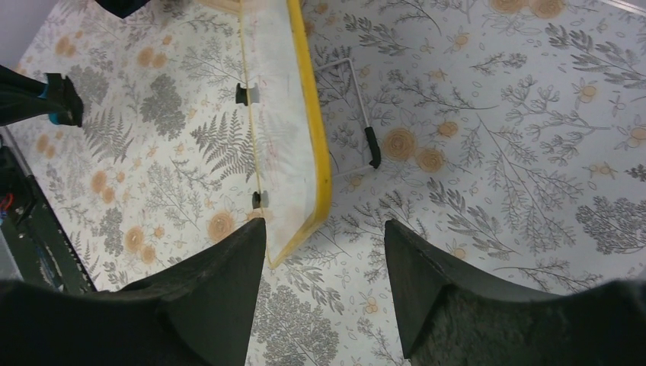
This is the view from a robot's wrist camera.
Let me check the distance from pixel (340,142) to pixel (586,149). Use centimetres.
That's roughly 24.9 centimetres.
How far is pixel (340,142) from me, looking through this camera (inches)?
Close to 16.0 inches.
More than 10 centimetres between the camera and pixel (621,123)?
Yes.
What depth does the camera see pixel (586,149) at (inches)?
Looks like 12.1 inches.
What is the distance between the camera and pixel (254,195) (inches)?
16.1 inches, roughly.
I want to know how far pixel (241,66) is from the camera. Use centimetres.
Around 49.1 centimetres.
